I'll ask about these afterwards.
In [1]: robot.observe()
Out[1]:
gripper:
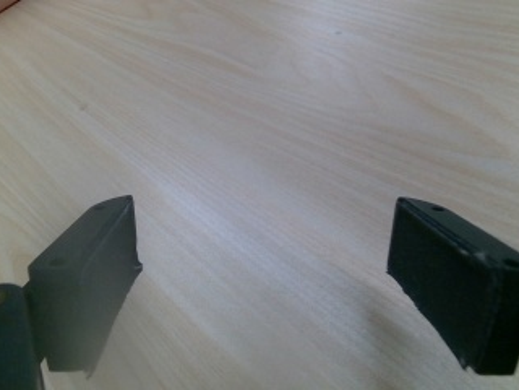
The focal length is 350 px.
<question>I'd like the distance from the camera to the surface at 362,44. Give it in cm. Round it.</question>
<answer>Approximately 20 centimetres</answer>
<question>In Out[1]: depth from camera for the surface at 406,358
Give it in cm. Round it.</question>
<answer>Approximately 12 centimetres</answer>
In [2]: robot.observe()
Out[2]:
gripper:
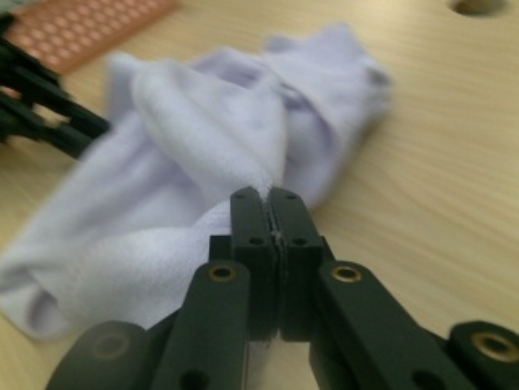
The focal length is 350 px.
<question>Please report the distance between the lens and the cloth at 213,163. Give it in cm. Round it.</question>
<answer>Approximately 14 centimetres</answer>
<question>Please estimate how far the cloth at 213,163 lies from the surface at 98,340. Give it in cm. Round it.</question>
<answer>Approximately 9 centimetres</answer>
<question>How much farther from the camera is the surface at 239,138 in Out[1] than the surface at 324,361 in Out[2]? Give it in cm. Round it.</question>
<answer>11 centimetres</answer>
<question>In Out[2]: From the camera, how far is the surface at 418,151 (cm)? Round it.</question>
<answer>Approximately 25 centimetres</answer>
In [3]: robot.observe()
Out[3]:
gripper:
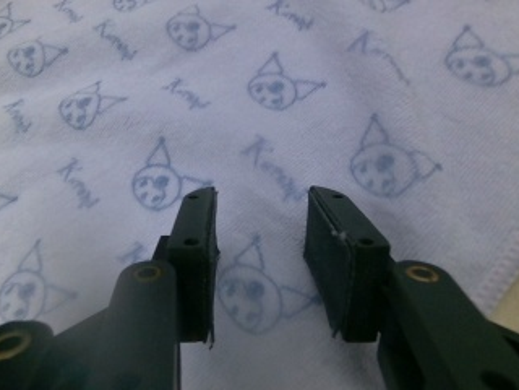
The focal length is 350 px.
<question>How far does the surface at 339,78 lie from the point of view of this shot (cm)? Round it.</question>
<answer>Approximately 15 centimetres</answer>
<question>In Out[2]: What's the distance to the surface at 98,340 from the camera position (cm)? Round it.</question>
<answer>Approximately 5 centimetres</answer>
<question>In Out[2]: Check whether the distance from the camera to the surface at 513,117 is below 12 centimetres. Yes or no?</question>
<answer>No</answer>
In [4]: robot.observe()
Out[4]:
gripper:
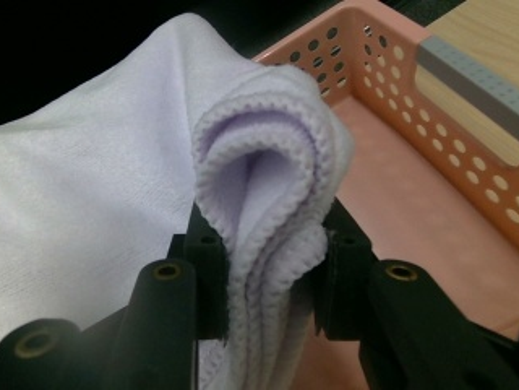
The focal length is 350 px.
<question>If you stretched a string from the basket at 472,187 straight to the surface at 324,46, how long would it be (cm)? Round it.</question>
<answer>Approximately 14 centimetres</answer>
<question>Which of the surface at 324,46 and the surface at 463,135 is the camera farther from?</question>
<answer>The surface at 324,46</answer>
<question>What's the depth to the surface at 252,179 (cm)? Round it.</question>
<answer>Approximately 9 centimetres</answer>
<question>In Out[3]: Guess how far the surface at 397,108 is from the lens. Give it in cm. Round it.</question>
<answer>Approximately 13 centimetres</answer>
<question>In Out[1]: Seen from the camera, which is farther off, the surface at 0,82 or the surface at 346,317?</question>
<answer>The surface at 0,82</answer>
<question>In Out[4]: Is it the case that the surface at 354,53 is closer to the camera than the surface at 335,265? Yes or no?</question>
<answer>No</answer>
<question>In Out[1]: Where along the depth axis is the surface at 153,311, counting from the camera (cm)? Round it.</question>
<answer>Approximately 14 centimetres</answer>
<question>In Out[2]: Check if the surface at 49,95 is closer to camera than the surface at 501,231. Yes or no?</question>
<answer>No</answer>
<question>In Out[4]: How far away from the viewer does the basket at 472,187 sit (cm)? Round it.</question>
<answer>Approximately 23 centimetres</answer>
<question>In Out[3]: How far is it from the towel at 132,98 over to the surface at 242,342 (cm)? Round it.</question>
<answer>Approximately 12 centimetres</answer>
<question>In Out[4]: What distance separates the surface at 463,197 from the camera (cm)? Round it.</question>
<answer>Approximately 24 centimetres</answer>
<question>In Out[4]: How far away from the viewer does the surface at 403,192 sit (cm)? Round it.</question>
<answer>Approximately 25 centimetres</answer>
